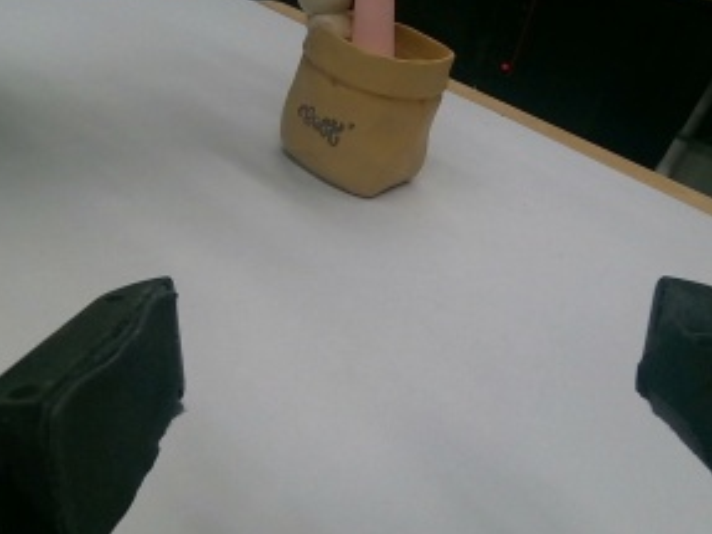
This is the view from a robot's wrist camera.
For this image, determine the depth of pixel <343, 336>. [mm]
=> 210 mm
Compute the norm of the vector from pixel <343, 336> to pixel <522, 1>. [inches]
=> 76.1 in
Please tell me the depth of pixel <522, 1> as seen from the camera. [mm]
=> 1807 mm
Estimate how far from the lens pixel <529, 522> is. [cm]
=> 16.2 cm
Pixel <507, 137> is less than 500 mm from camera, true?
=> yes
